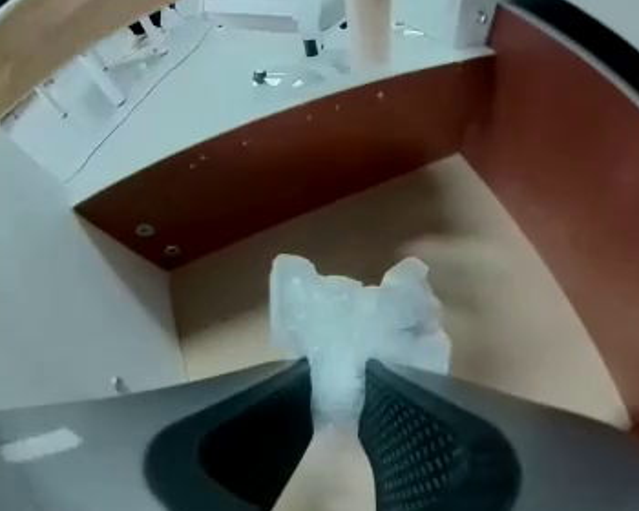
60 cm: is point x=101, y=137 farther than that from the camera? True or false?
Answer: true
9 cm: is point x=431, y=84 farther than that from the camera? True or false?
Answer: true
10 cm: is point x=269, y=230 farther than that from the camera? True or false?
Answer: true
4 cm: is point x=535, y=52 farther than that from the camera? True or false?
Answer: true
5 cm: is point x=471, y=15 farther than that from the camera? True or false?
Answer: true
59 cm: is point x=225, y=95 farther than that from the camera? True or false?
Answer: true
